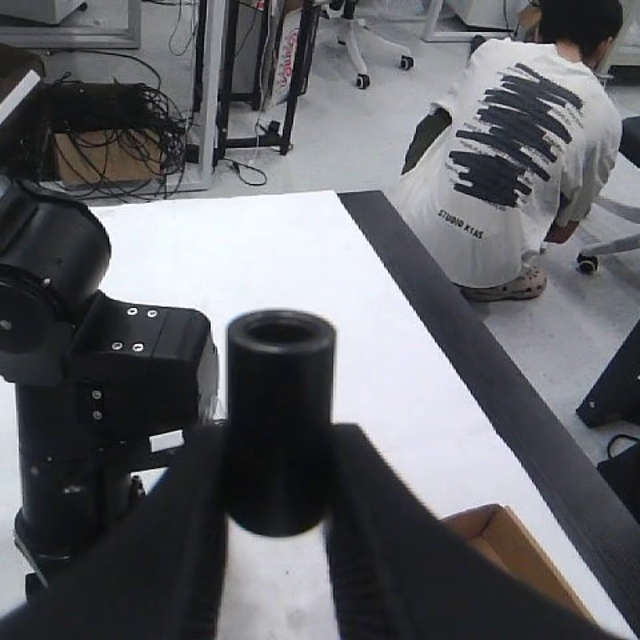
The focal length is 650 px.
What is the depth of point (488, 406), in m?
0.648
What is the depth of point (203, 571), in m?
0.084
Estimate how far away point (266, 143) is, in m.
2.358
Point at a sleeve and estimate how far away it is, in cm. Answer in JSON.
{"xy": [280, 400], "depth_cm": 10.1}
